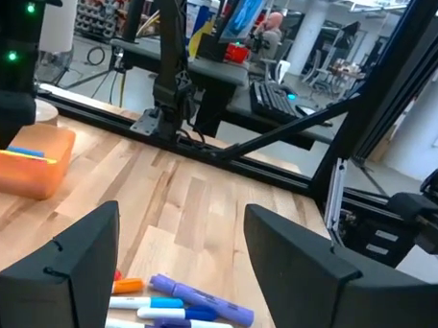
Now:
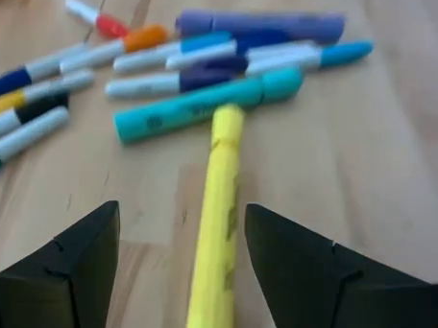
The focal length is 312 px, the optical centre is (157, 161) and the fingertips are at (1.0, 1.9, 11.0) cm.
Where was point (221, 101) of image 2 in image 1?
out of view
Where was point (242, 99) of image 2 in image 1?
out of view
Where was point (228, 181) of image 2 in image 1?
out of view
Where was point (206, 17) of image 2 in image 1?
[171, 283]
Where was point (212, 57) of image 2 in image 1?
[168, 317]
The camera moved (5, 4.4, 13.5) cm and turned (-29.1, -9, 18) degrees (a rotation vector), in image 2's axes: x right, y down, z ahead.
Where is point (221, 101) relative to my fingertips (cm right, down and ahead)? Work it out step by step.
Match in image 1: out of view, so can't triangulate
Depth by eye ≈ 18.8 cm
Right of the camera = (x - centre x) × depth / focal length = (221 - 157) × 18.8 / 312 = 3.9 cm
Down from the camera = (y - centre y) × depth / focal length = (101 - 161) × 18.8 / 312 = -3.6 cm
From the fingertips = (right, down, depth) - fingertips = (3.9, -3.6, 18.8) - (1.0, 1.9, 11.0) = (2.9, -5.5, 7.8) cm
Between the fingers? no
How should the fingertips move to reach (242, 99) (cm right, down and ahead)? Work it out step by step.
Match in image 1: out of view, so can't triangulate
Depth by eye ≈ 19.0 cm
Right of the camera = (x - centre x) × depth / focal length = (242 - 157) × 19.0 / 312 = 5.2 cm
Down from the camera = (y - centre y) × depth / focal length = (99 - 161) × 19.0 / 312 = -3.8 cm
From the fingertips = (right, down, depth) - fingertips = (5.2, -3.8, 19.0) - (1.0, 1.9, 11.0) = (4.2, -5.7, 8.0) cm
Between the fingers? no
